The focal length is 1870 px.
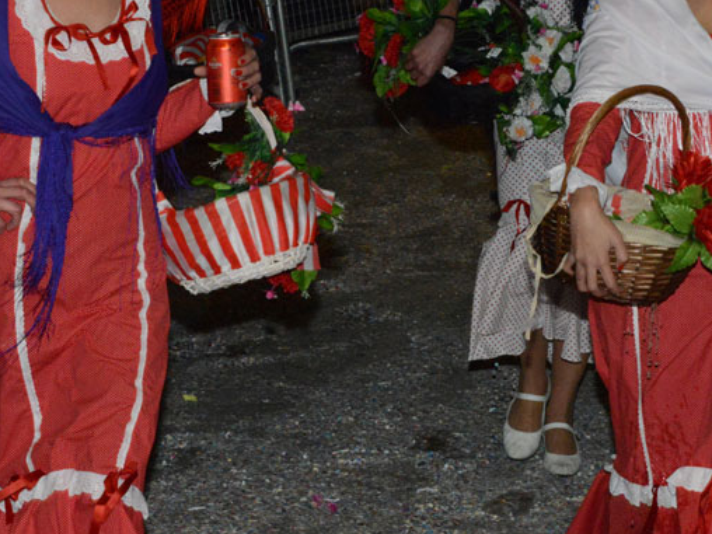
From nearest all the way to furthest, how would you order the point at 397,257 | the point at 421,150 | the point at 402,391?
the point at 402,391 → the point at 397,257 → the point at 421,150

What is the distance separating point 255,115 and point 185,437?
212cm

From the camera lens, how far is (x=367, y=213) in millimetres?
8717

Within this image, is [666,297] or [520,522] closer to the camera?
[666,297]

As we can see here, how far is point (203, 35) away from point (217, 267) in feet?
3.25

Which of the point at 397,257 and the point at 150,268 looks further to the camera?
the point at 397,257

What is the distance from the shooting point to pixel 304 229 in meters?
4.41

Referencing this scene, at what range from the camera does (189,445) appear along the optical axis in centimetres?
624

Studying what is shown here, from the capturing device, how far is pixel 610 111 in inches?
166

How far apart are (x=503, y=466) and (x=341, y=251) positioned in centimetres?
233

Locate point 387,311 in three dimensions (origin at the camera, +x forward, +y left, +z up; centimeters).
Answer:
(748, -13, -18)

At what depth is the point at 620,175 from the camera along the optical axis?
4494mm

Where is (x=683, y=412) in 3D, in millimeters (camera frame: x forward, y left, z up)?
(4362, -759, -337)

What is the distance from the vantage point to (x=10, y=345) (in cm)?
410

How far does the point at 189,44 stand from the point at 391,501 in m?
1.60

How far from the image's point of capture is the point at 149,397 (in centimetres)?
417

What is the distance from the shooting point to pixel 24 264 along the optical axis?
161 inches

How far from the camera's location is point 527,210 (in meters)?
5.89

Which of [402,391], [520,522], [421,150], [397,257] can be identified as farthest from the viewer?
[421,150]

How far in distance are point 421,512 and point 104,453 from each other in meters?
1.80

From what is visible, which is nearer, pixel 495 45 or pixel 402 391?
pixel 495 45

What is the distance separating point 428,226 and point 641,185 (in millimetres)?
4112

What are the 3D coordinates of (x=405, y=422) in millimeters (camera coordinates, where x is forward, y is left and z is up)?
(6396, -169, -529)
